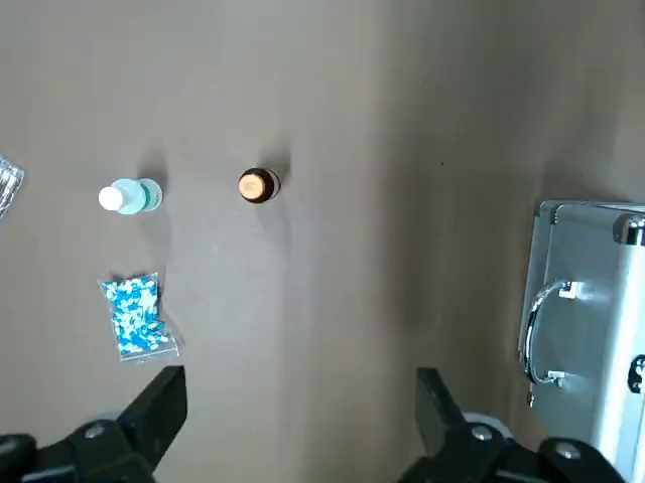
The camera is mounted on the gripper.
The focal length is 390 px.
Looking through the camera, the spot at [63, 250] is about 57.6 centimetres away.
The distance from the camera to the spot at [524, 93] is 53.0 centimetres.
Taking depth into account, the spot at [496, 256] and the spot at [495, 355] are 15.6 centimetres apart.
By my estimate, the spot at [185, 233] is 57.0 centimetres from the camera.
The z-distance from the camera to the spot at [164, 95] is 53.6 centimetres.
